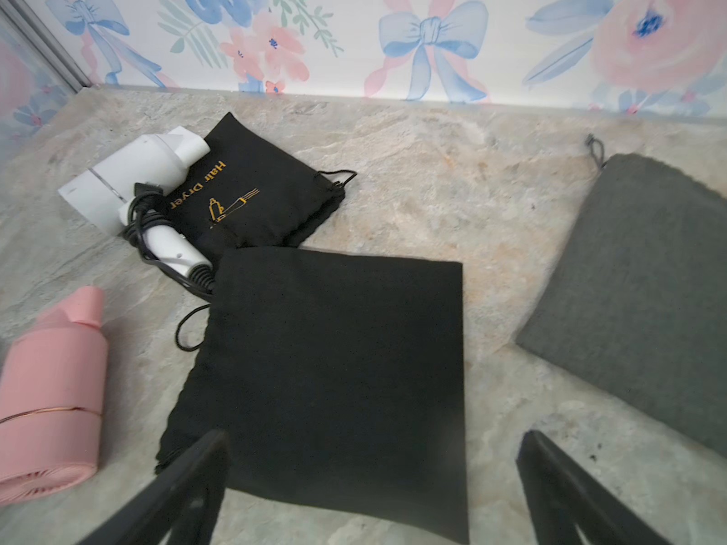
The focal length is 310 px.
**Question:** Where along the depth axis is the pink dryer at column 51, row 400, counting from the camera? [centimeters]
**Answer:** 25.5 cm.

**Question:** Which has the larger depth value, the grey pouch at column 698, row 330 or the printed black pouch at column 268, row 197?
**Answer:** The printed black pouch.

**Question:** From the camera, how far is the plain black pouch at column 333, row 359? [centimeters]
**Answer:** 29.0 cm.

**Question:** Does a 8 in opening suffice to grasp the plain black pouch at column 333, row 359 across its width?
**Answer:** No.

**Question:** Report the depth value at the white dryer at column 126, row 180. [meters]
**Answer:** 0.375 m.

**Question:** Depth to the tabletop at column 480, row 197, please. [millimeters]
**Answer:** 394 mm.

